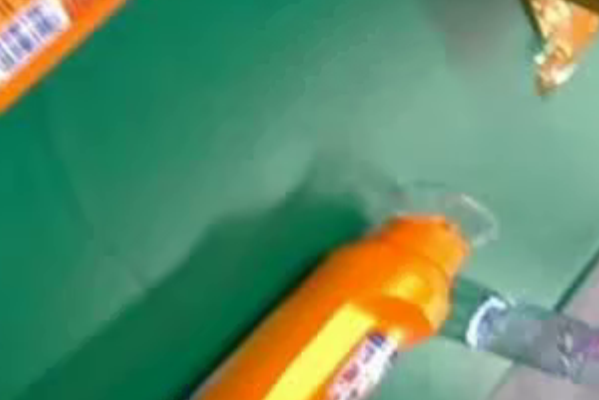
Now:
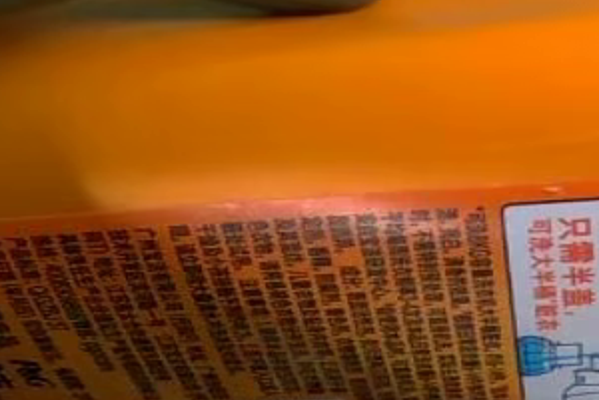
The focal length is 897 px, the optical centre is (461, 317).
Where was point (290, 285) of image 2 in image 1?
moved
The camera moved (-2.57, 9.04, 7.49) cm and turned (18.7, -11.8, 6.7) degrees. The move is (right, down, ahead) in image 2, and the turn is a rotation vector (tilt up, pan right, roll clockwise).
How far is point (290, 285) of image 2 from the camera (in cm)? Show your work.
Match in image 1: it moved, so can't triangulate
Depth ≈ 10.6 cm
